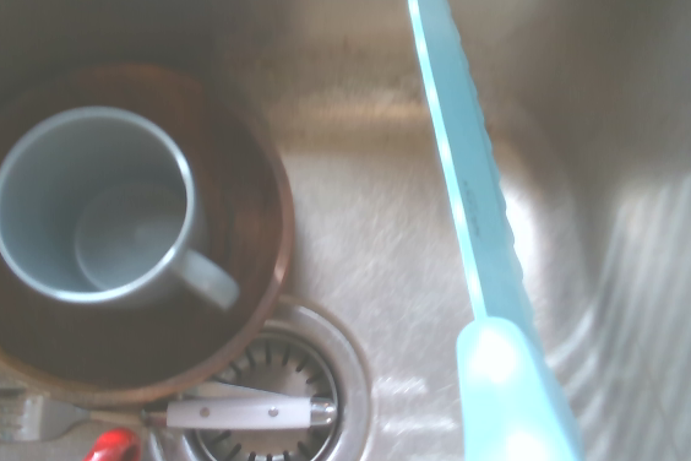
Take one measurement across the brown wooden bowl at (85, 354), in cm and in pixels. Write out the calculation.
Actual size ≈ 16.3 cm
Edges: (14, 377), (211, 103)
Apparent size = √((211 - 14)² + (377 - 103)²) = 337 px
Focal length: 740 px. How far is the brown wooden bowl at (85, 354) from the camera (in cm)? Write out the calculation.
Distance = focal length · actual size / apparent size = 740 · 16.3 / 337 = 35.8 cm
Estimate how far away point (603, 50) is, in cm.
35.2
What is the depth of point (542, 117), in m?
0.423
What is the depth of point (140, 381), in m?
0.353
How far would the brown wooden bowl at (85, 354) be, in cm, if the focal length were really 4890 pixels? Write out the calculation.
Distance = focal length · actual size / apparent size = 4890 · 16.3 / 337 = 236.5 cm
